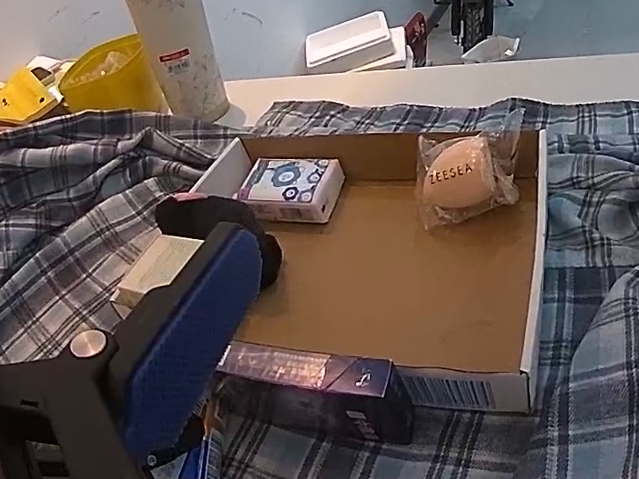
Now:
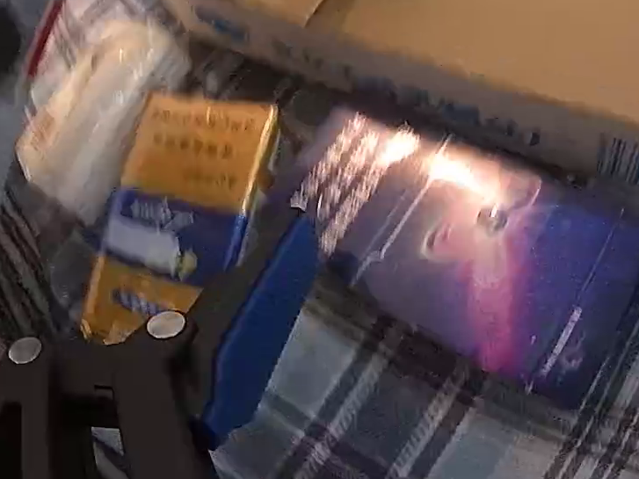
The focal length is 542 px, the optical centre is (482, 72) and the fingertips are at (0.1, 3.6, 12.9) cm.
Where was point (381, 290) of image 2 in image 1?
[285, 468]
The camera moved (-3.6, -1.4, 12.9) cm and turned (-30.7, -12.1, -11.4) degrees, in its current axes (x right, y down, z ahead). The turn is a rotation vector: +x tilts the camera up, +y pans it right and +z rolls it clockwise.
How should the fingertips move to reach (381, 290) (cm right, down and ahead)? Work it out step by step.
Match in image 1: (285, 468)
Lens distortion: too large to triangulate
Depth ~ 11.9 cm
Right of the camera ~ -2.4 cm
Down from the camera ~ 5.1 cm
Offset = (right, down, depth) - fingertips = (-2.4, 5.1, 11.9) - (0.1, 3.6, 12.9) = (-2.5, 1.5, -1.0) cm
Between the fingers? maybe
